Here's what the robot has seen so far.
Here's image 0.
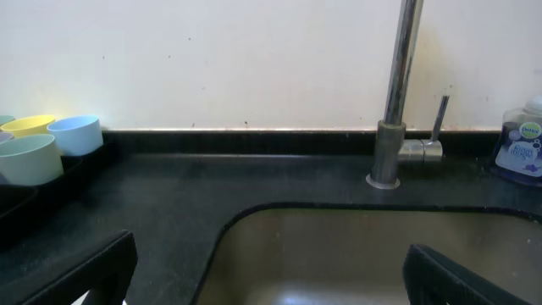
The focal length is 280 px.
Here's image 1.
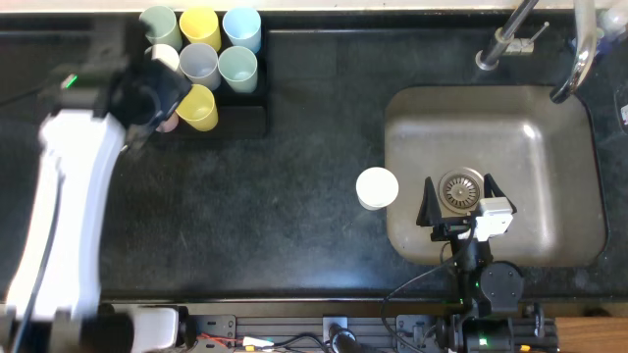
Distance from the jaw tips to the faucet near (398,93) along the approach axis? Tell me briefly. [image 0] Close to 0.267 metres.
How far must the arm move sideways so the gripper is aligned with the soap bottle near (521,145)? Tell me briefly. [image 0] It's 0.309 metres right.
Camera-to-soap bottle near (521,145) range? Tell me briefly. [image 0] Somewhere near 0.357 metres.
